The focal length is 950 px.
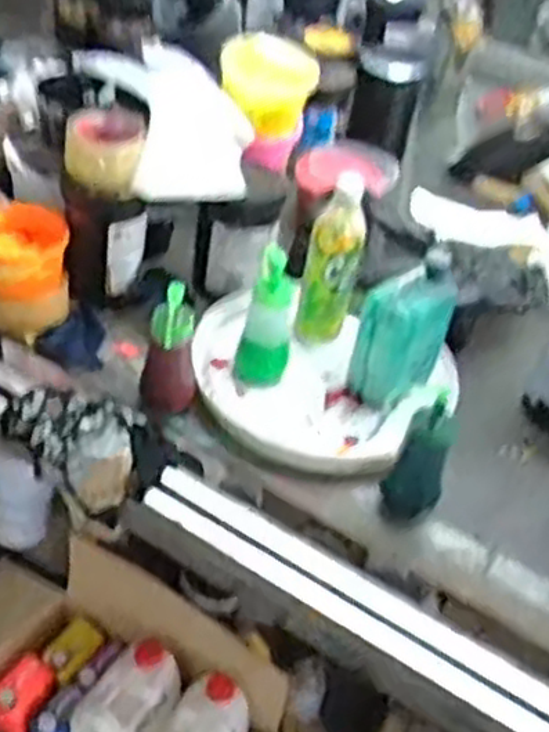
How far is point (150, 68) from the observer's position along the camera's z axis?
3.743ft

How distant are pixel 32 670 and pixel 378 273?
85.0 cm

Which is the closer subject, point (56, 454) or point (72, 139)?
point (56, 454)

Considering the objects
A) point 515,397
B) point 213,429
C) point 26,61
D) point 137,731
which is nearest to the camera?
point 213,429

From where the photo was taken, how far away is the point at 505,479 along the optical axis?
111.6 centimetres

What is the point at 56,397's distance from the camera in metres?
0.968

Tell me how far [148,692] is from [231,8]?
0.981 meters

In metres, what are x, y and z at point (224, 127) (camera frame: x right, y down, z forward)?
(-0.060, -0.284, 1.147)

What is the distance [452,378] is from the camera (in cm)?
113.2

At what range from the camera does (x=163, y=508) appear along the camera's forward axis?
931 millimetres

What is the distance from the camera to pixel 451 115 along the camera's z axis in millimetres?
1681

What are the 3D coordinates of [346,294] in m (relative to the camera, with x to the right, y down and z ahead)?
(0.083, -0.084, 1.130)

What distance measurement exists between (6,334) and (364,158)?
536 mm

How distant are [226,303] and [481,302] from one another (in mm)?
304

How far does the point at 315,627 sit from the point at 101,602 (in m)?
0.755

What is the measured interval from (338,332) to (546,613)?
0.404 meters

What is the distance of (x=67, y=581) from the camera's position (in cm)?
157.9

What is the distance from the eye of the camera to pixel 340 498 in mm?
1006

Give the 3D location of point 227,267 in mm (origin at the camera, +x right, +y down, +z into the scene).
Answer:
(-59, -121, 1182)

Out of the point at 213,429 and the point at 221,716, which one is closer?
the point at 213,429

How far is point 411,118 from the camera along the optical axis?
1477 millimetres

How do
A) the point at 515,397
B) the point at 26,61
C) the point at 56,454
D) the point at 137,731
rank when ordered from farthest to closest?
the point at 26,61 → the point at 137,731 → the point at 515,397 → the point at 56,454

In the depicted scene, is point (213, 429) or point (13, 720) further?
point (13, 720)
